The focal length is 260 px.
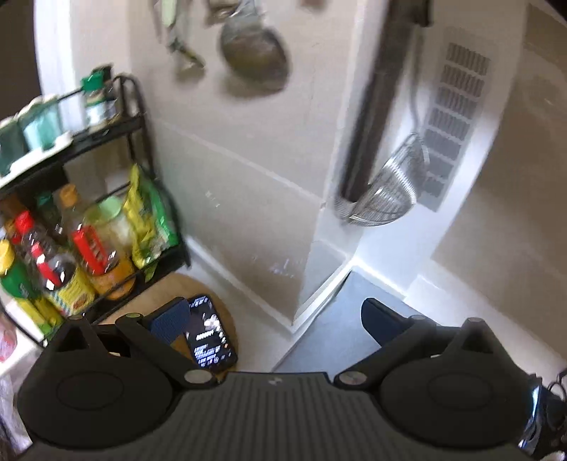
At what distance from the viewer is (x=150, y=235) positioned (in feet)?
1.548

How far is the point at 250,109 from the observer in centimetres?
27.7

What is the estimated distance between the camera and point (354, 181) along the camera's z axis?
0.884ft

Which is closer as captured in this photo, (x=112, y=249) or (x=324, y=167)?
(x=324, y=167)

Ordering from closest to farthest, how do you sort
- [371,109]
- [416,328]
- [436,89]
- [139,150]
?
[416,328], [371,109], [436,89], [139,150]

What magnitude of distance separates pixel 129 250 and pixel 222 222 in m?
0.217

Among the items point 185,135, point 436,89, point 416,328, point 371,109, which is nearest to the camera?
point 416,328

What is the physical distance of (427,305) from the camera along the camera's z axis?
20.64 inches

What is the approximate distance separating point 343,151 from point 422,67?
0.585 ft

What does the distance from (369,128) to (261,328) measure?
0.387m

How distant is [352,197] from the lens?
0.924ft

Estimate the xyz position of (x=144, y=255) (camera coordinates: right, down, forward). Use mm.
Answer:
(-280, 42, 481)

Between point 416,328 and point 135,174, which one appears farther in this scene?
point 135,174

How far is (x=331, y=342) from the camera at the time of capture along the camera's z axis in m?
0.460

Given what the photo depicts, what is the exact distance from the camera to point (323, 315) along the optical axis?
491 mm

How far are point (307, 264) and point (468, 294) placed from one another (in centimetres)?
43.0

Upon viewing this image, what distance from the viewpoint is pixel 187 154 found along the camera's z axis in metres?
0.402

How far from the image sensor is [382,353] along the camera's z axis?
0.232 ft

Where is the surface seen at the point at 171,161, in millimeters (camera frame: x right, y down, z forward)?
(-209, -138, 449)

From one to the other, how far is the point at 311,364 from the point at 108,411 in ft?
1.451

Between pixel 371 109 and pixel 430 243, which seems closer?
pixel 371 109

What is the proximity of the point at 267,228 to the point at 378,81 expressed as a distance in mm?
239

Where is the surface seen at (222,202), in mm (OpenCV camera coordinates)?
(-96, -52, 409)
